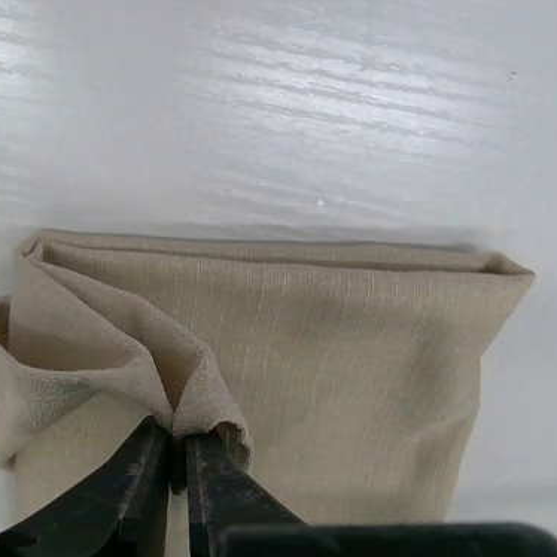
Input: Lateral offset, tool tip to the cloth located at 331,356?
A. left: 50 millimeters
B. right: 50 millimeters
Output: B
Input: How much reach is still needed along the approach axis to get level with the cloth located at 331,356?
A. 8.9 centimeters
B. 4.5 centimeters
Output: B
